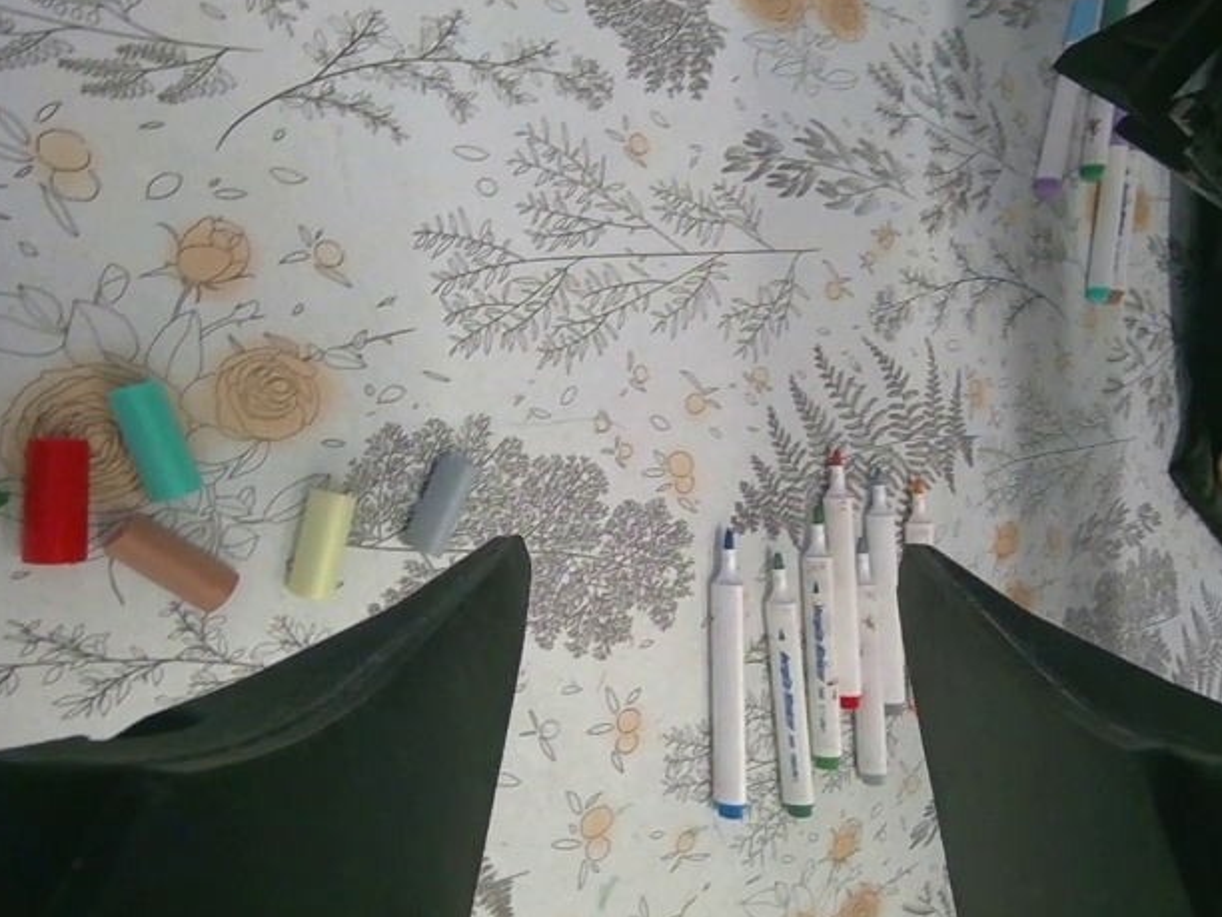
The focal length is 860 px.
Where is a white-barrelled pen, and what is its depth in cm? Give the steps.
Location: (871, 716)
Endpoints: (871, 566), (871, 784)
Span in pixels = 784 − 566 = 218 px
Physical span ≈ 9.7 cm
Depth = focal length × physical span / span in pixels = 860 × 9.7 / 218 = 38.3 cm
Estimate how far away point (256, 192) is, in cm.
23.6
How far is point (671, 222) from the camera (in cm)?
31.9
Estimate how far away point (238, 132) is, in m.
0.233
